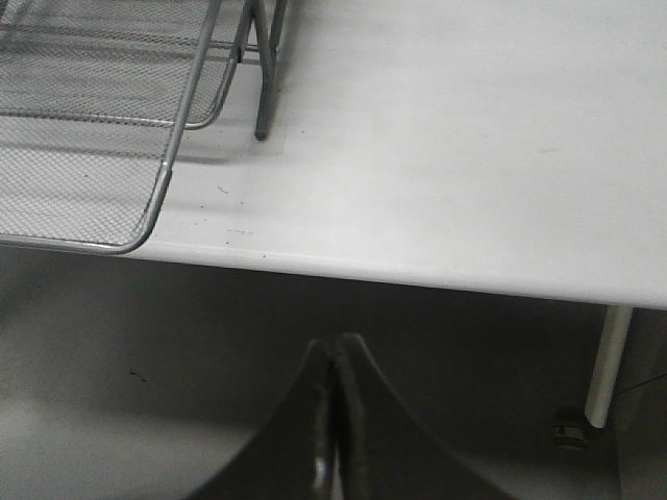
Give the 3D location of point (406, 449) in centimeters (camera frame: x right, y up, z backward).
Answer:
(1.0, -2.9, -7.0)

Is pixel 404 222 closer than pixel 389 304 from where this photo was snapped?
Yes

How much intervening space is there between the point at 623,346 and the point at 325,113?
2.157 feet

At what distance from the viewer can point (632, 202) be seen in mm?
413

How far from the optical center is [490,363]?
1.079 metres

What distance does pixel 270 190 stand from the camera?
429mm

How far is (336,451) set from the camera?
3.36 inches

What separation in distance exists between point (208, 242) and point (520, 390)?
86.4 cm

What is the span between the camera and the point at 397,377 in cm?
107.8

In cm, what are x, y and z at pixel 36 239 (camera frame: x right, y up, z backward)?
(-22.3, -0.1, -39.3)

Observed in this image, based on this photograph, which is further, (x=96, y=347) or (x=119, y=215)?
(x=96, y=347)

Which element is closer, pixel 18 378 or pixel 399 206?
pixel 399 206

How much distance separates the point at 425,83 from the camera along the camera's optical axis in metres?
0.475

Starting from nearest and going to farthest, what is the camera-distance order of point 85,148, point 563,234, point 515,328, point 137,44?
point 563,234 < point 85,148 < point 137,44 < point 515,328

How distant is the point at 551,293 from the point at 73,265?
114.9cm

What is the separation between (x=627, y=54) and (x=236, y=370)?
913 millimetres

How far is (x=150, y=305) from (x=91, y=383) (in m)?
0.202

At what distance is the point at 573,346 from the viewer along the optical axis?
108.3cm

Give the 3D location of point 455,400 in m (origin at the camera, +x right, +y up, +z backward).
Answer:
(0.257, -0.332, -1.054)

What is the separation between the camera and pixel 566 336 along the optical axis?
109.1 centimetres

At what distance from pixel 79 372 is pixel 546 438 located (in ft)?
3.230

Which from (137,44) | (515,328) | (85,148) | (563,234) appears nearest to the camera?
(563,234)

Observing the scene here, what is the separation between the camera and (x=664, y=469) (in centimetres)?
81.6
